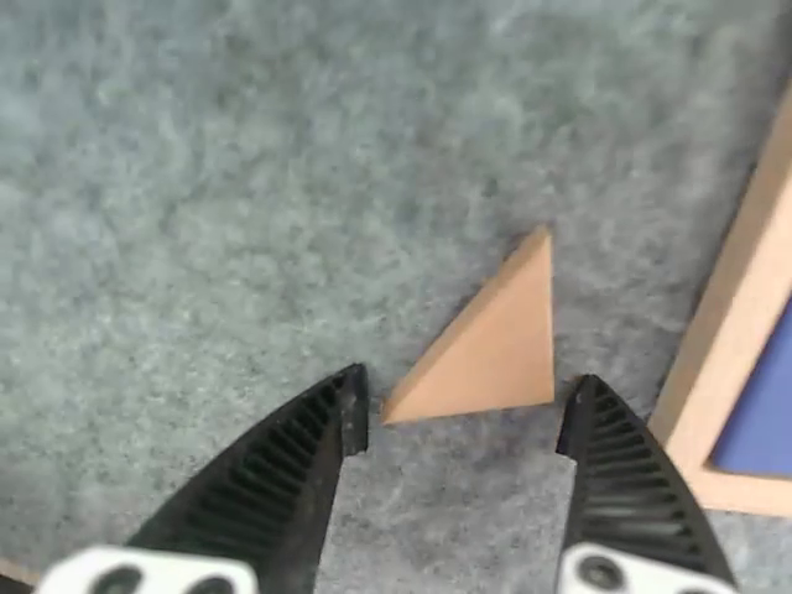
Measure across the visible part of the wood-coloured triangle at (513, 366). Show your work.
Physical span ≈ 2.5 cm
Edges: (456, 317), (551, 400)
Span in pixels = √((551 - 456)² + (400 - 317)²) = 126 px
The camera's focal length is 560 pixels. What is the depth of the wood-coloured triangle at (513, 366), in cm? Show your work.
Depth = focal length × physical span / span in pixels = 560 × 2.5 / 126 = 11.1 cm
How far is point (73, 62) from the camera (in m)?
0.090
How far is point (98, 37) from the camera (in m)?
0.089
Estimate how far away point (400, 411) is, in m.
0.112
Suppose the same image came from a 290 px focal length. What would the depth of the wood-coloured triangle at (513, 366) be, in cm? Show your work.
Depth = focal length × physical span / span in pixels = 290 × 2.5 / 126 = 5.8 cm
